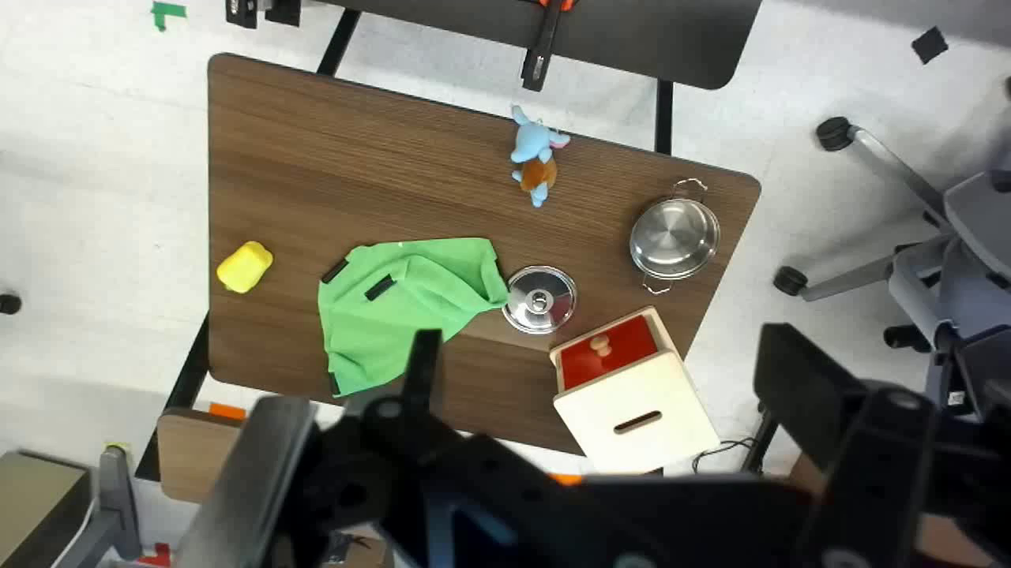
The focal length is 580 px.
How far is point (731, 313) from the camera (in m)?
1.459
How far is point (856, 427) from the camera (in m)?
0.104
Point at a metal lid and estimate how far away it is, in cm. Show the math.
Position in the image: (539, 306)
Edges: (509, 293), (573, 307)
Apparent size = √((573 - 509)² + (307 - 293)²) = 66 px
Actual size ≈ 8.1 cm
Depth = focal length × actual size / apparent size = 580 × 8.1 / 66 = 71.2 cm
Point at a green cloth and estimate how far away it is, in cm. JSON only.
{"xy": [447, 289], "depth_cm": 68.1}
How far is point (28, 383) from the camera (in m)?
1.665
